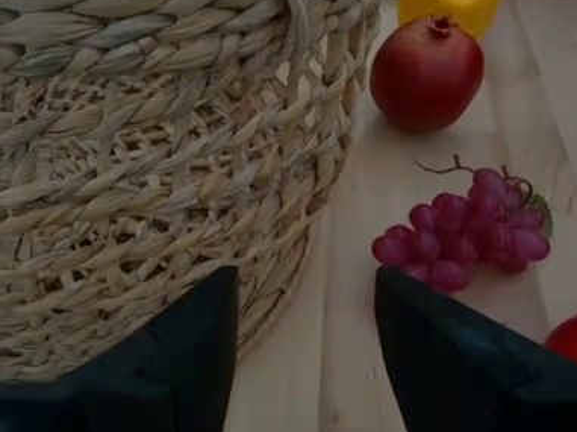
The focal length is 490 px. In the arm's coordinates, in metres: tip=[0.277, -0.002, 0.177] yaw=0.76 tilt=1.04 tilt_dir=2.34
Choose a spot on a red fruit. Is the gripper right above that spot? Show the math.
Red fruit: at (429, 61)
Where the gripper would land: below the picture
Error right in the picture ≈ 0.099 m
Error up in the picture ≈ 0.244 m
Picture right, in the arm's axes = (cos(yaw), sin(yaw)) = (cos(0.76), sin(0.76)) = (0.725, 0.689)
Picture up, in the arm's axes = (-sin(yaw), cos(yaw)) = (-0.689, 0.725)
Move = error right × picture right + error up × picture up = 0.099 × (0.725, 0.689) + 0.244 × (-0.689, 0.725) = (-0.096, 0.245) m
Goal = tip + move = (0.277, -0.002) + (-0.096, 0.245) = (0.181, 0.243) m
Distance to move = √((-0.096)² + 0.245²) = 0.263 m
Lined up (within 0.02 m)? 0.263 ≥ 0.02, so no
